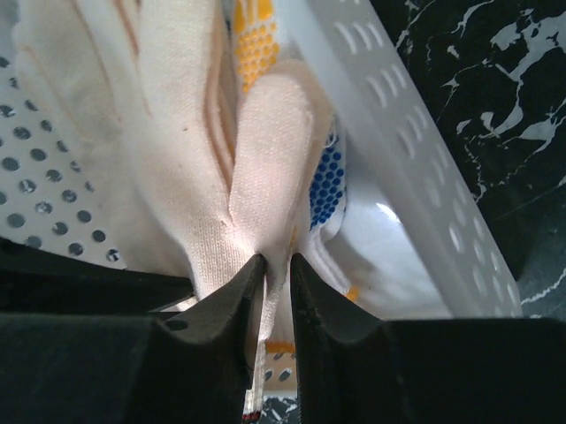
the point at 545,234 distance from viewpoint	132 millimetres
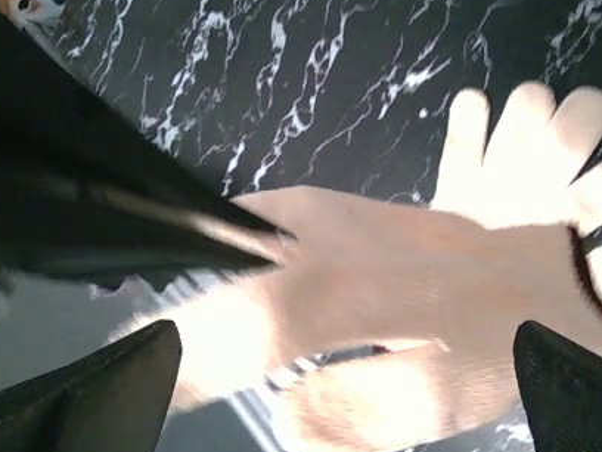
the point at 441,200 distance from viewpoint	383 millimetres
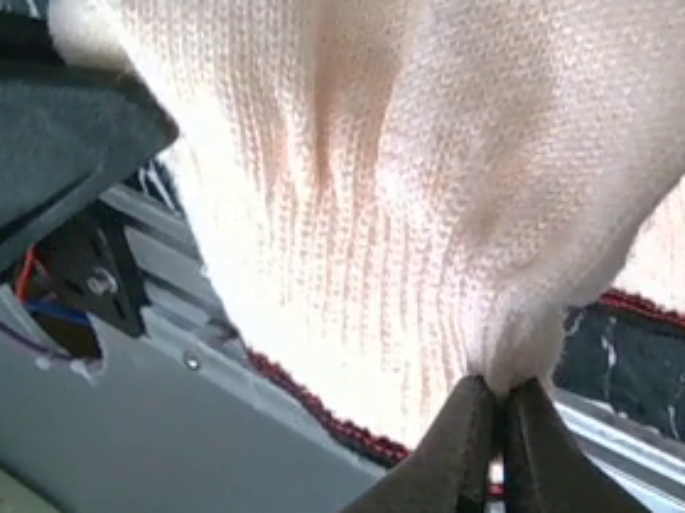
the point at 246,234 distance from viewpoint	148 millimetres
